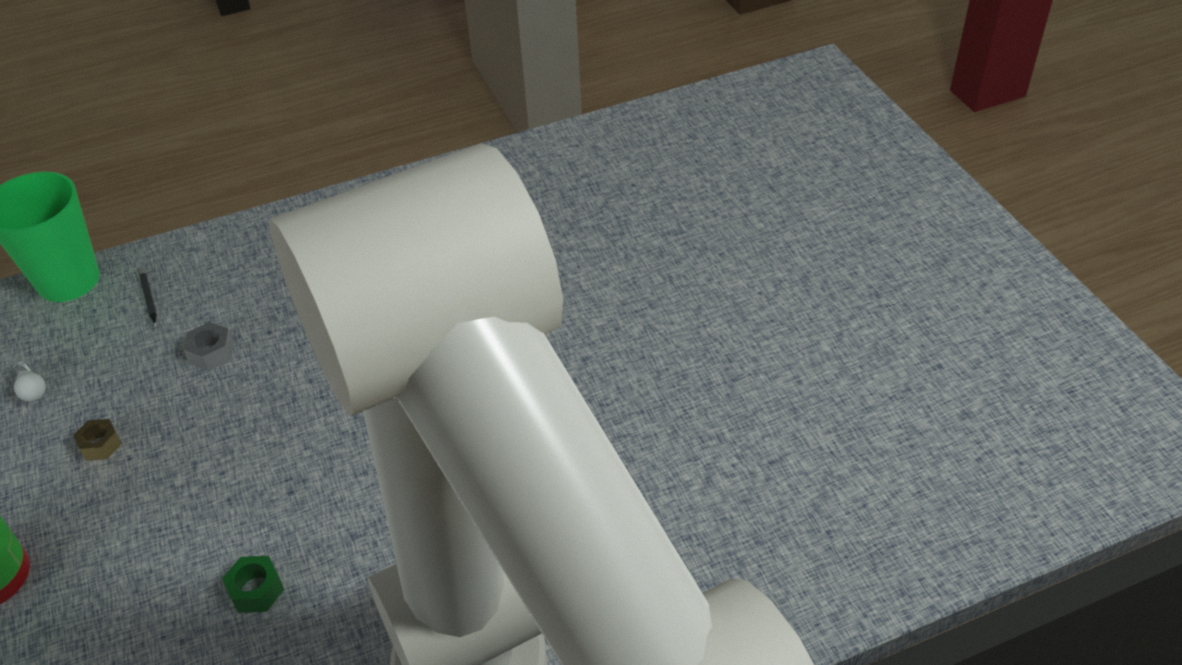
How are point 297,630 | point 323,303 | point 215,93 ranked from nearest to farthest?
point 323,303 < point 297,630 < point 215,93

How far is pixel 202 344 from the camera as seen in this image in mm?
1102

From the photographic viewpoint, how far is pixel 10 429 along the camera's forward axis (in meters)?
1.045

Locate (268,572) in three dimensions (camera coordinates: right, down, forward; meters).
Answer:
(-0.251, 0.187, 0.908)

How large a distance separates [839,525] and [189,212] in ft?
6.984

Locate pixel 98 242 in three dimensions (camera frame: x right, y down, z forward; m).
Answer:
(-1.113, -0.203, 2.636)

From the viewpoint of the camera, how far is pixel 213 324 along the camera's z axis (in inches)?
43.20

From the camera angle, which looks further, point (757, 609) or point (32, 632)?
point (32, 632)

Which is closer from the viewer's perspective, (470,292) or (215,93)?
(470,292)

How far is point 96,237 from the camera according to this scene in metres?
2.647

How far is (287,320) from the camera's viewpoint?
44.32 inches

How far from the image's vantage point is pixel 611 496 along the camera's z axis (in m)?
0.465

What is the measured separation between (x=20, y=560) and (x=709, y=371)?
23.42 inches

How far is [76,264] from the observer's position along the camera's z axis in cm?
113.2

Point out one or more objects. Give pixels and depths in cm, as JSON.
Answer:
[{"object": "cup", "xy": [52, 242], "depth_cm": 109.6}]

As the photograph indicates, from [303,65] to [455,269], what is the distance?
111.29 inches

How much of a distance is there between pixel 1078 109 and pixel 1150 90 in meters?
0.205

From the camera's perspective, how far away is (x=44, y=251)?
1099 millimetres
